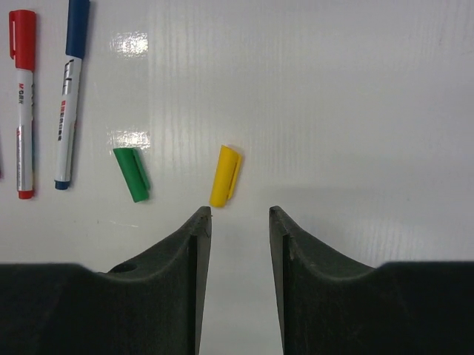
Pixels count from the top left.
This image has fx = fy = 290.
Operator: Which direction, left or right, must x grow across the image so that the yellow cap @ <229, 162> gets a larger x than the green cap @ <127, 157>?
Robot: right
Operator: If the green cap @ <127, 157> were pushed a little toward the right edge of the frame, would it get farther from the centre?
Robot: no
